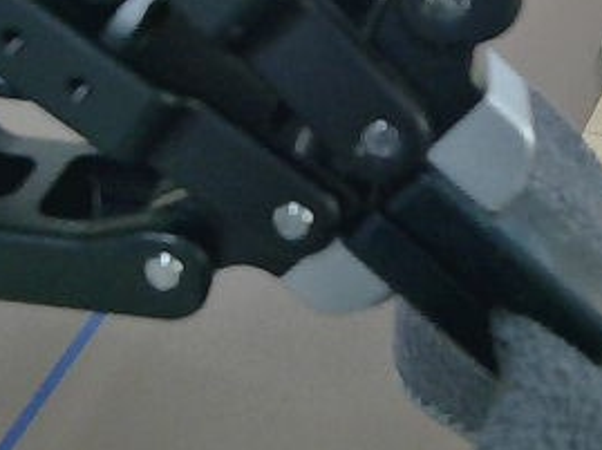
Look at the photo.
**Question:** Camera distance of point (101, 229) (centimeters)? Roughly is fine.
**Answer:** 14 centimeters

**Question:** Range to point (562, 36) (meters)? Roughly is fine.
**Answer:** 0.63 meters

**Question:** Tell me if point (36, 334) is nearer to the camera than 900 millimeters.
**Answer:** yes

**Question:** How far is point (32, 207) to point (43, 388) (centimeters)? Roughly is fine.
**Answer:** 48 centimeters

